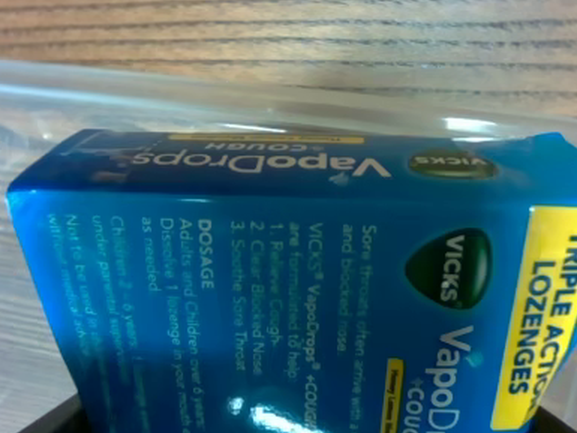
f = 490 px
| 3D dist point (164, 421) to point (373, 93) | 14.0 cm. |
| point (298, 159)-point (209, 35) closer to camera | Point (298, 159). |
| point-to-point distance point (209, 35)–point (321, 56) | 4.3 cm. |
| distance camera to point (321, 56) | 17.9 cm. |
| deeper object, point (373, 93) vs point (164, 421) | Point (373, 93). |
